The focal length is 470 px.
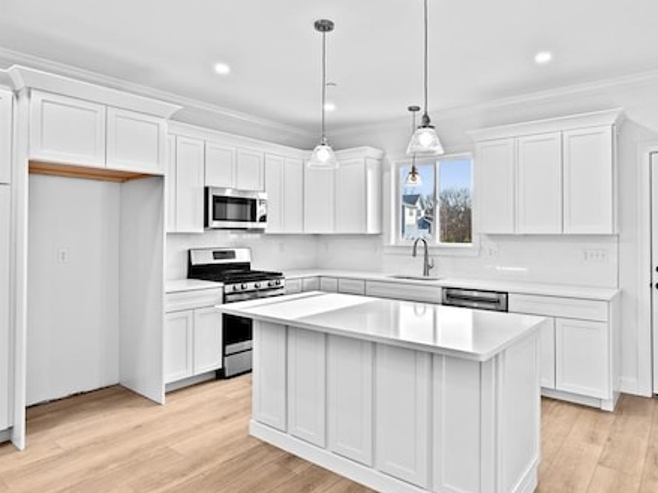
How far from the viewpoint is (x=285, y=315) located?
2758mm

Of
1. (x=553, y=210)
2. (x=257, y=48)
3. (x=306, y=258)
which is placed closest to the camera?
(x=257, y=48)

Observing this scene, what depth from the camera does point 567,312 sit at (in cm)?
375

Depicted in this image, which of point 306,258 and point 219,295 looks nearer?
point 219,295

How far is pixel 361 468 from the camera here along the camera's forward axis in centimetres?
261

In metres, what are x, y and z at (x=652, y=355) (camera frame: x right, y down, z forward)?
(2.73, 0.92, 3.88)

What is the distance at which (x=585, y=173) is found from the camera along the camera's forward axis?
152 inches

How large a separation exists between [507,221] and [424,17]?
2.24 m

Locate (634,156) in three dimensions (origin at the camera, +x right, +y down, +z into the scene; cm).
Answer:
(263, -77, 389)

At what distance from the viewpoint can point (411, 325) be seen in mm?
2488

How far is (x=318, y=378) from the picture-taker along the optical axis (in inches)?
110

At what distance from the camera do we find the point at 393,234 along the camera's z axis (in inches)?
218

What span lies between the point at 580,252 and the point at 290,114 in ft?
10.9

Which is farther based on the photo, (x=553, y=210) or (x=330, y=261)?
(x=330, y=261)

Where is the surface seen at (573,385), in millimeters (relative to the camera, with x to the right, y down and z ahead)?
(1970, 1118, 3737)

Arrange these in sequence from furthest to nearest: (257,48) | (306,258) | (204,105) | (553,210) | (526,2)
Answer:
1. (306,258)
2. (204,105)
3. (553,210)
4. (257,48)
5. (526,2)

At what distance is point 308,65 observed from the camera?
3708 millimetres

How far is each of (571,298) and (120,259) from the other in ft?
12.8

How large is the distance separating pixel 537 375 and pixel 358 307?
43.9 inches

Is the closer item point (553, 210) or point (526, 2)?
point (526, 2)

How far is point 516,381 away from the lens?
235 centimetres

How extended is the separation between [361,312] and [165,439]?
161 cm

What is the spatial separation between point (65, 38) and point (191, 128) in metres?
1.30
